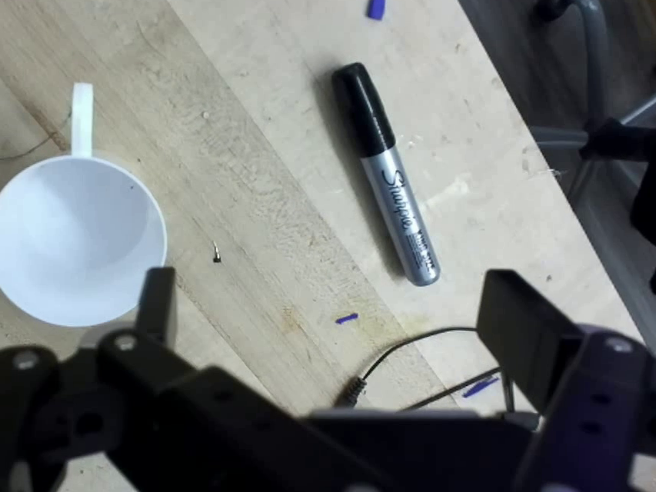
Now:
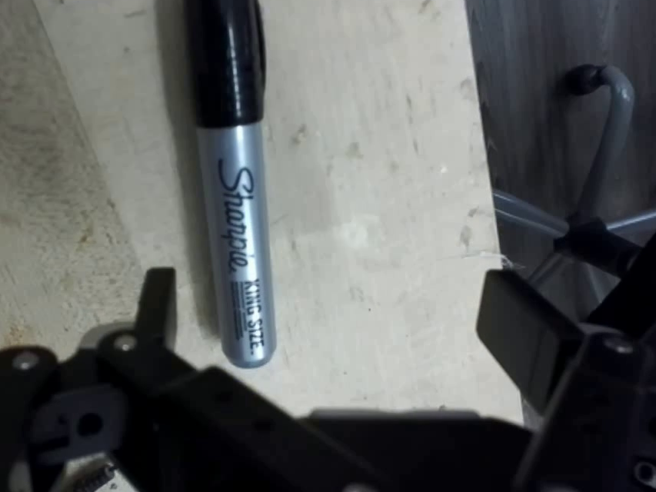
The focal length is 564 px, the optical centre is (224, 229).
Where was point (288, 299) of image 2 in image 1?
[433, 239]
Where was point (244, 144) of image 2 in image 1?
[392, 158]
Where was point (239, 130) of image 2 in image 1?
[386, 152]
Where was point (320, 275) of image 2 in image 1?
[448, 218]
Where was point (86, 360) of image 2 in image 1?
on the gripper
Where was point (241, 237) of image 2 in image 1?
[404, 209]
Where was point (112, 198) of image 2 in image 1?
[320, 214]
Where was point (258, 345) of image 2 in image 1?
[431, 268]
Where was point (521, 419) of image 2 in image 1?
[602, 268]
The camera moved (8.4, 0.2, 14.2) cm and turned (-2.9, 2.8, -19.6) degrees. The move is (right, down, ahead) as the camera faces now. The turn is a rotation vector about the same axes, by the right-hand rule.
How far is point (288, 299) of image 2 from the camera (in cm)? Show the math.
In image 1: (433, 239)
Lens distortion: small
Corrected for the turn = (433, 239) rotated by (2.9, -2.8, 19.6) degrees = (392, 275)
Disparity in x = 392 - 288 = 104 px
Pixels from centre = 392 - 224 = 168 px
Depth = (focal length * move right - pixels from centre * move ahead) / disparity = (564 * 8.4 - 168 * 14.2) / 104 = (4737.6 - 2385.6) / 104 = 2352 / 104 = 22.6 cm
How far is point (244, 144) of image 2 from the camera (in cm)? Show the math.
In image 1: (392, 158)
Lens distortion: small
Corrected for the turn = (392, 158) rotated by (2.9, -2.8, 19.6) degrees = (382, 186)
Disparity in x = 382 - 244 = 138 px
Pixels from centre = 382 - 224 = 158 px
Depth = (focal length * move right - pixels from centre * move ahead) / disparity = (564 * 8.4 - 158 * 14.2) / 138 = (4737.6 - 2243.6) / 138 = 2494 / 138 = 18.1 cm
